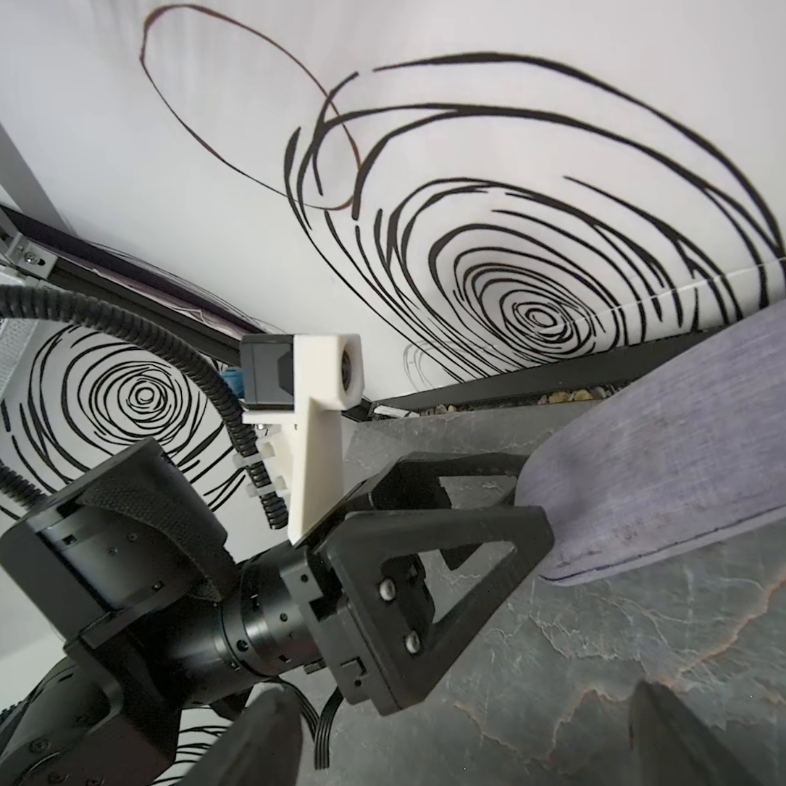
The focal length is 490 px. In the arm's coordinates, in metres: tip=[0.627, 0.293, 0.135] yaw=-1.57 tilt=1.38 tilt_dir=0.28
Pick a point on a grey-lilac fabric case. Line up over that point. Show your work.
Grey-lilac fabric case: at (739, 443)
Where the gripper would land: (770, 781)
Error right in the image ≈ 0.045 m (measured in the arm's xy plane; from this camera angle, the point appears left of the landing spot)
Error up in the image ≈ 0.072 m
Image right, in the arm's axes = (cos(yaw), sin(yaw)) = (cos(-1.57), sin(-1.57)) = (0.001, -1.000)
Image up, in the arm's axes = (-sin(yaw), cos(yaw)) = (1.000, 0.001)
Move = error right × image right + error up × image up = 0.045 × (0.001, -1.000) + 0.072 × (1.000, 0.001) = (0.072, -0.045) m
New position = tip + move = (0.627, 0.293) + (0.072, -0.045) = (0.699, 0.248) m
Length of the move = √(0.072² + (-0.045)²) = 0.085 m
Lined up before the move (within 0.02 m)? 0.085 ≥ 0.02, so no
